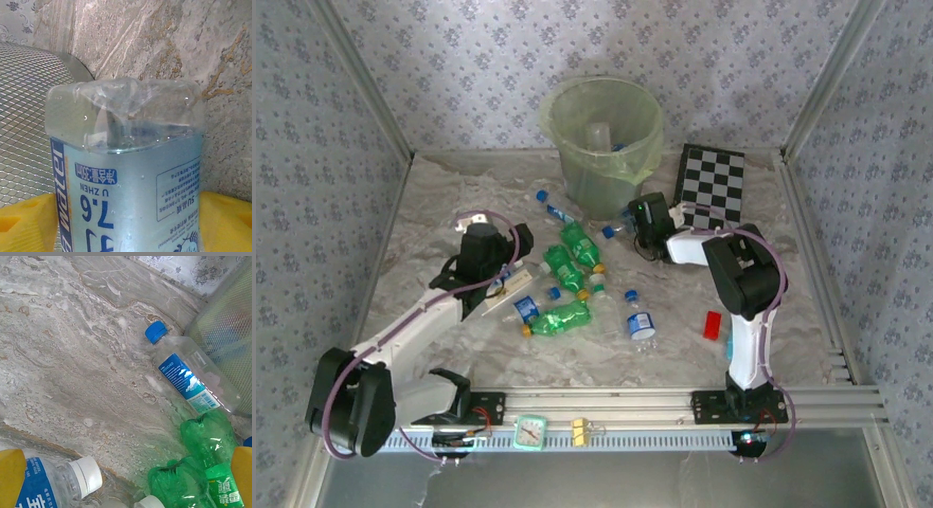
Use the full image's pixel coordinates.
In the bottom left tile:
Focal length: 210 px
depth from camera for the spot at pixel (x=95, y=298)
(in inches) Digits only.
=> 12.8
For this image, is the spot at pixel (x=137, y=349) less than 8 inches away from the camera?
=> no
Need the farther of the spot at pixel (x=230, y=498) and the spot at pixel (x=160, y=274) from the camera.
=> spot at pixel (x=160, y=274)
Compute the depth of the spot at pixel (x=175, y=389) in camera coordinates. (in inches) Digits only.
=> 12.3
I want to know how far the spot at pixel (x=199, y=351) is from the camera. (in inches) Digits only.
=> 11.3
